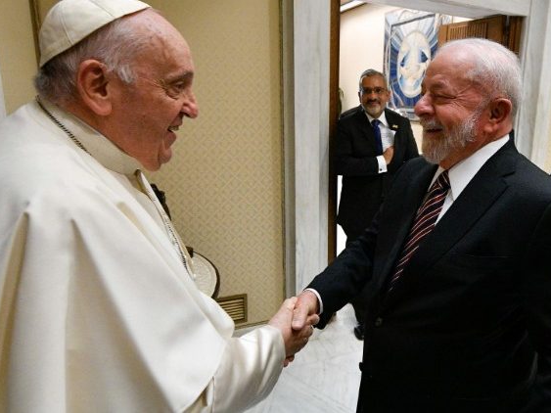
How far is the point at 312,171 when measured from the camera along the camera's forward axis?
9.82 ft

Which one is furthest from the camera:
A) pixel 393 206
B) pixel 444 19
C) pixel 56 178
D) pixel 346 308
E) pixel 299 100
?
pixel 444 19

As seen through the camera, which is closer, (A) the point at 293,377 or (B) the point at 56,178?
(B) the point at 56,178

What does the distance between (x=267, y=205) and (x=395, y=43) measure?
6.24 meters

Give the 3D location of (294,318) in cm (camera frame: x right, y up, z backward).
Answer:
(6, -34, -129)

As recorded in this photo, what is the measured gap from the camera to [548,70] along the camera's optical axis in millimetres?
4055

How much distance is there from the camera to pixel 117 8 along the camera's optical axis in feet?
3.12

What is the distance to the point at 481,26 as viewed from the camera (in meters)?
4.05

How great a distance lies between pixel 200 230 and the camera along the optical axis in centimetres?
282

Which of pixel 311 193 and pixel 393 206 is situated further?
pixel 311 193

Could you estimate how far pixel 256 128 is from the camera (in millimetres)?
2815

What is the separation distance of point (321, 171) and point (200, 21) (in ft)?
4.20

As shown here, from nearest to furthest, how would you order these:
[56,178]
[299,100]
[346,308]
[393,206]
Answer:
[56,178], [393,206], [299,100], [346,308]

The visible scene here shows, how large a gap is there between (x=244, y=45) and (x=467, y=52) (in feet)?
5.73

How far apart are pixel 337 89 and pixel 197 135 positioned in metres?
1.07

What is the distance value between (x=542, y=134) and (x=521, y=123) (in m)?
0.28

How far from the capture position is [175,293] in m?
0.85

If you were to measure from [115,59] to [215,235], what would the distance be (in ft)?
6.62

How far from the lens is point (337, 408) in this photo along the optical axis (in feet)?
8.37

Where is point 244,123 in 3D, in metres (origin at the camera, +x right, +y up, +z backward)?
(-0.20, 0.54, -2.77)

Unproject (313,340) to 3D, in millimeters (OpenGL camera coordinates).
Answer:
(294, -1032, -3304)

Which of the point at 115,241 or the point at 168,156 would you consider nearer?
the point at 115,241

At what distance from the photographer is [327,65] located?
9.43 feet
